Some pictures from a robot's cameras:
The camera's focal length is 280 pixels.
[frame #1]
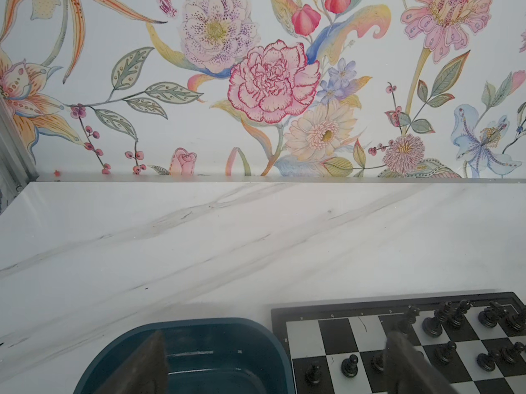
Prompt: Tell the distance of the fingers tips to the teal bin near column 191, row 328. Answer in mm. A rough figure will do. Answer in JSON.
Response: {"answer_mm": 189}

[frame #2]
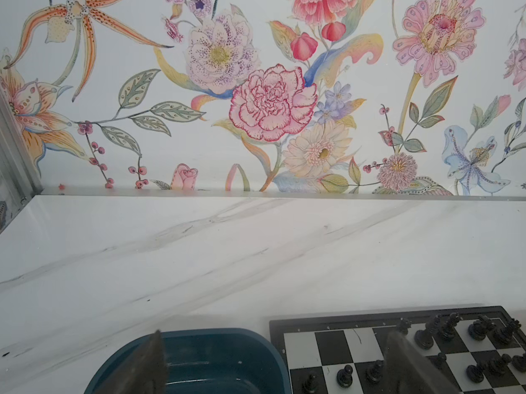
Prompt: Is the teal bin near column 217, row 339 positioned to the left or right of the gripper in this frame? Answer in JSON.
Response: {"answer": "left"}

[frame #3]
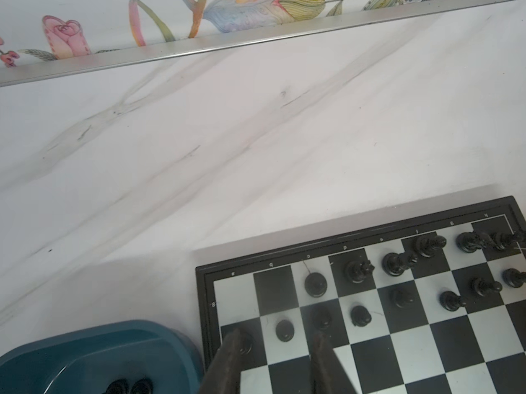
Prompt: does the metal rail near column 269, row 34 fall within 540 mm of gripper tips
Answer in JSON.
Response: {"answer": true}

